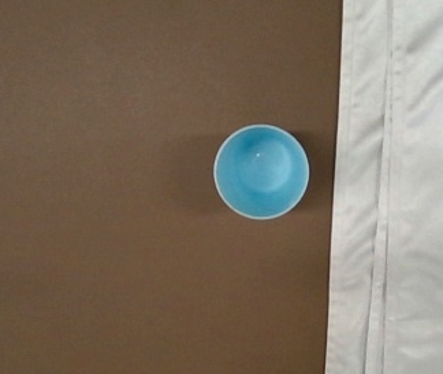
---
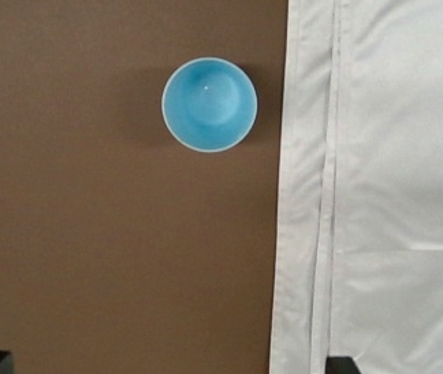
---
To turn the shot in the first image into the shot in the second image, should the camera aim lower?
Yes
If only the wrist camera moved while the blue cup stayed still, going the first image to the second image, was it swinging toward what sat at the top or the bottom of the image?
The bottom
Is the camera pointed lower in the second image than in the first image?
Yes
